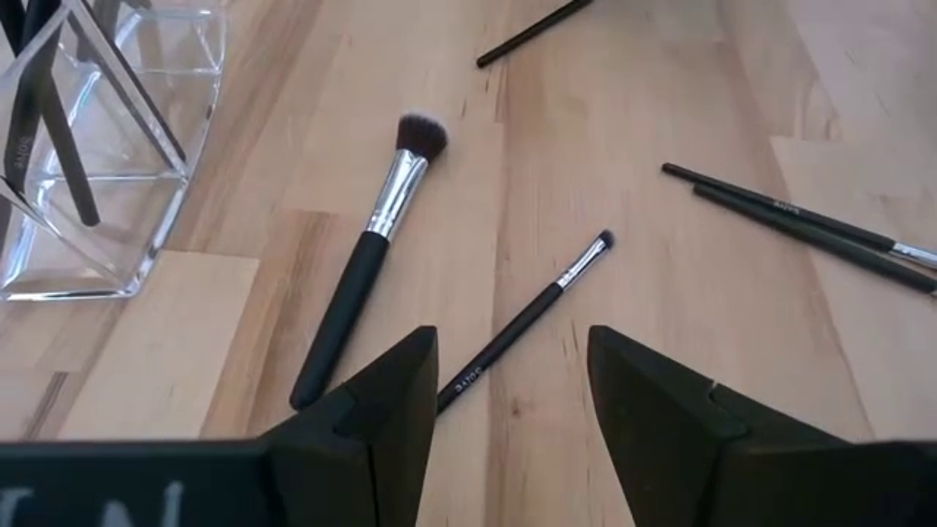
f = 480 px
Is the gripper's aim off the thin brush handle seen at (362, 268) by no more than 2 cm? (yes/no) no
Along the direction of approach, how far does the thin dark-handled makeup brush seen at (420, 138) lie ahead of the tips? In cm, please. 12.3
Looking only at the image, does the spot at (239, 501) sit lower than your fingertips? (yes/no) yes
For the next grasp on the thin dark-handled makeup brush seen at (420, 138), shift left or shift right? left
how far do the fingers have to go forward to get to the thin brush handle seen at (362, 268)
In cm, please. 6.9
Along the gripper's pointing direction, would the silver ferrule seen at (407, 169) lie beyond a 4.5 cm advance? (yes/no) yes
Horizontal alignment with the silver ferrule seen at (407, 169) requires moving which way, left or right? left
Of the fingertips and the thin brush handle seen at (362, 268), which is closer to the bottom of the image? the fingertips
